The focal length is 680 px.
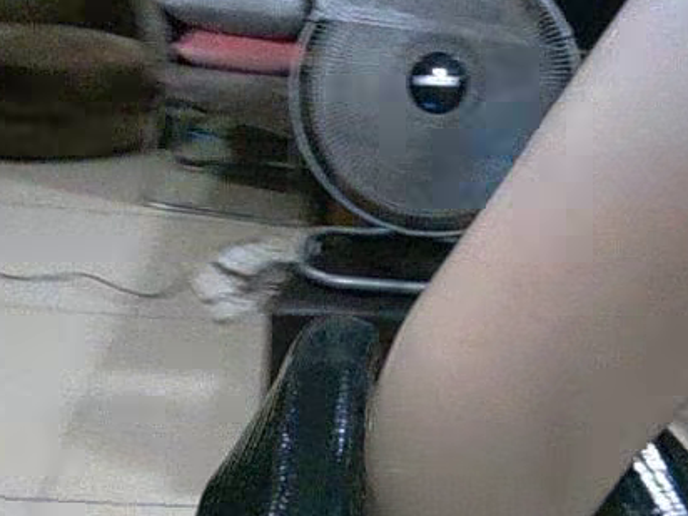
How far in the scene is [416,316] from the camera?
0.218 feet

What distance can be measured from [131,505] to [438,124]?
698 millimetres

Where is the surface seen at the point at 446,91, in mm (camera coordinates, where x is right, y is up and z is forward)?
(145, 234, 948)

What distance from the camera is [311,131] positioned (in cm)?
98.2

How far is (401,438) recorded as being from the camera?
62 mm

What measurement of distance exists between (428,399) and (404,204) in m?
0.938

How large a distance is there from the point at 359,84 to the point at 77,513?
2.359ft

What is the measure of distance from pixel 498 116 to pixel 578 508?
0.951 m

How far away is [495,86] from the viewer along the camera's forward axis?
3.133 ft

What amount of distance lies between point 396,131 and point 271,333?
338mm

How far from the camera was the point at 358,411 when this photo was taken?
0.217 ft

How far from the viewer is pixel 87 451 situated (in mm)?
1047

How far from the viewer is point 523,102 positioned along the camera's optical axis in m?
0.960

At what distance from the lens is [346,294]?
997mm

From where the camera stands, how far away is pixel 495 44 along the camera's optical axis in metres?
0.953

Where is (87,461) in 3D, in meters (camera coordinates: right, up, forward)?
(-0.387, -0.308, 1.028)

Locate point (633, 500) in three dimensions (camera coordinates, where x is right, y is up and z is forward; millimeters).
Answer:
(25, -21, 56)

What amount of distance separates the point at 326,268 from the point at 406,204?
0.521ft
